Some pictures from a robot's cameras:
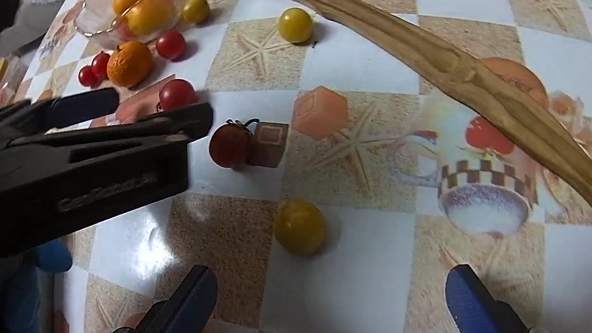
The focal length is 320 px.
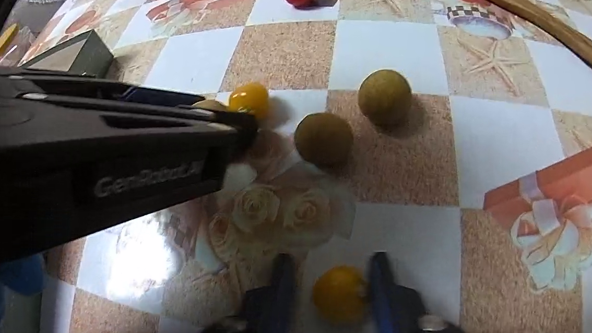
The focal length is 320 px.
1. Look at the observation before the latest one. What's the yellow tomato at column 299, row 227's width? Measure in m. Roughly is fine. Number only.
0.02
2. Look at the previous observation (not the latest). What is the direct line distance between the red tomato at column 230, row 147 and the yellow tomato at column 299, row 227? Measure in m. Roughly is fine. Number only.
0.05
